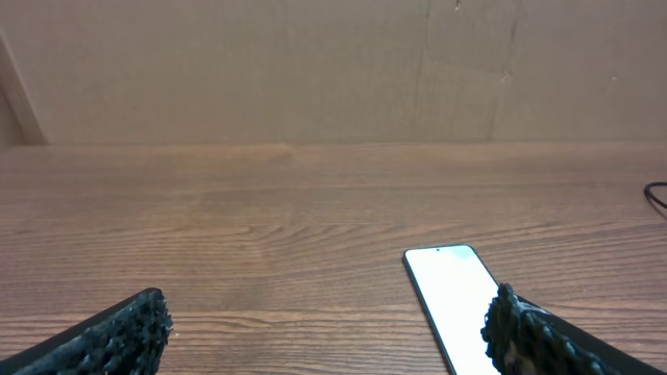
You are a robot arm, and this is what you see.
**Give me the side offset to the phone @ x=454, y=284, measured from the fingertips. Reply in plain English.**
114 mm right.

**How far ahead of the fingertips is the phone @ x=454, y=284, measured along the gripper's pointing direction? Reply in plain English.**
About 175 mm.

